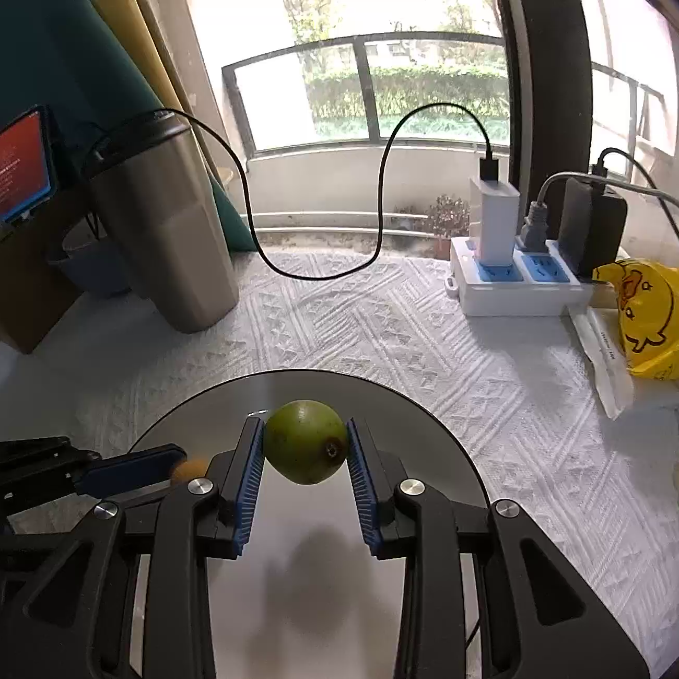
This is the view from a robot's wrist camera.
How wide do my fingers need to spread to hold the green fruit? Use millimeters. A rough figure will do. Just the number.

30

